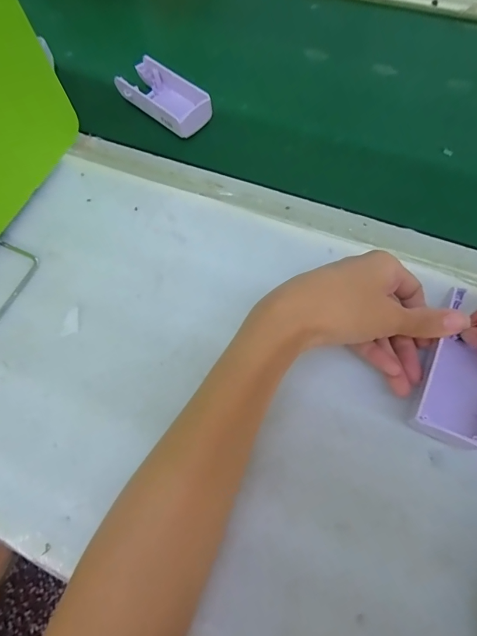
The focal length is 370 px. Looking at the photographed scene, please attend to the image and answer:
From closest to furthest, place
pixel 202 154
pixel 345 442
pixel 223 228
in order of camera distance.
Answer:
pixel 345 442 < pixel 223 228 < pixel 202 154

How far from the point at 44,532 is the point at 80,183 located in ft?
0.958

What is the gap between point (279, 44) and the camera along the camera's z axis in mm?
443

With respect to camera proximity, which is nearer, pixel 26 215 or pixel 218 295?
pixel 218 295

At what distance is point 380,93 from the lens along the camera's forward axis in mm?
402

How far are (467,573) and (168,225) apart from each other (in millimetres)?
323

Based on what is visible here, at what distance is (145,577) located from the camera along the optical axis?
180 mm

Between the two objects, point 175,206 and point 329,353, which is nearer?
point 329,353

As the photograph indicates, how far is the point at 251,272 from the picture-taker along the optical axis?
30.4 centimetres

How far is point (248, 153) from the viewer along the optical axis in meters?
0.371

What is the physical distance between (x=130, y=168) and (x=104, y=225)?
0.075 metres

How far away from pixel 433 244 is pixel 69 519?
0.345m

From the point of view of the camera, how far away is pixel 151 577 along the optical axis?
0.600 feet

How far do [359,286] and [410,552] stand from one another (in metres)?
0.165

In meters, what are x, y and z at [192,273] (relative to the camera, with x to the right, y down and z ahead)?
(-0.038, -0.037, 0.308)

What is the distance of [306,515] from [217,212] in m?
0.247

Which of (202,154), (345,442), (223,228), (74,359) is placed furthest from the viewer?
(202,154)

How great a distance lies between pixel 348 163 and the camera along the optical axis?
358mm

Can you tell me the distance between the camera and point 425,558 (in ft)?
0.737

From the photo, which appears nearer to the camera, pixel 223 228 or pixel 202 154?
pixel 223 228

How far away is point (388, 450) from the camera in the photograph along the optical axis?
24.9 cm

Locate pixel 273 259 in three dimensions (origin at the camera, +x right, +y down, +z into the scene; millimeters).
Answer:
(29, -48, 307)

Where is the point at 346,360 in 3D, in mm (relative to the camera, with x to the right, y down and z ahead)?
(77, 30, 264)
